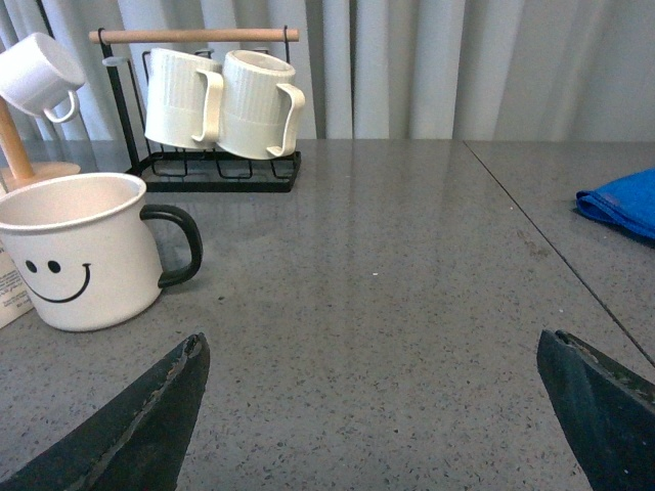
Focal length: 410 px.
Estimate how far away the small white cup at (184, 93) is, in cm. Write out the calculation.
True size ≈ 9.6 cm
Endpoints: (180, 146), (187, 55)
Size in pixels = √((187 − 180)² + (146 − 55)²) = 91 px
Distance = focal length × true size / size in pixels = 410 × 9.6 / 91 = 43.3 cm
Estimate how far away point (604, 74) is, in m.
0.675
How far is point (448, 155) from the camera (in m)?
0.632
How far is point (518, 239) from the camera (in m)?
0.393
